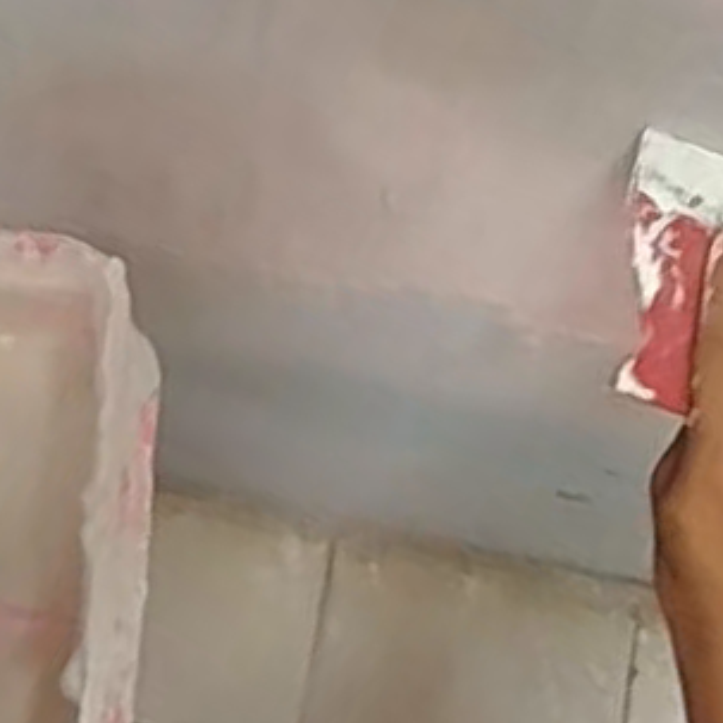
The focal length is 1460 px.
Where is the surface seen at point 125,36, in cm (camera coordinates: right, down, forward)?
(-10.0, -13.7, 60.5)

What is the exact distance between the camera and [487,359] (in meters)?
0.872

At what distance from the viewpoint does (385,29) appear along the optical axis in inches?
21.96

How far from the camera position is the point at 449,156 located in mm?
649

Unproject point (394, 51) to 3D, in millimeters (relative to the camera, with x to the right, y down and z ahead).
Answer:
(13, -122, 570)

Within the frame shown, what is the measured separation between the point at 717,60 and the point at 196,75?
0.715 ft

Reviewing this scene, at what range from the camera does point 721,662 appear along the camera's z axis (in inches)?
21.50

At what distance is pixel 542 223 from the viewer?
27.02 inches

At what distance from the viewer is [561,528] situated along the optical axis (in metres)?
1.378

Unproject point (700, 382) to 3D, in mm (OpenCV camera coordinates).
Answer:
(129, 7, 574)

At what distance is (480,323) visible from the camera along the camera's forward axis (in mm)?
833

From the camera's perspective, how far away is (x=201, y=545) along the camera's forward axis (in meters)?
1.397

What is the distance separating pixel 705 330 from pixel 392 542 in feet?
2.811

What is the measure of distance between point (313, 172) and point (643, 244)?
0.579 feet

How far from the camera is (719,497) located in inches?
22.00
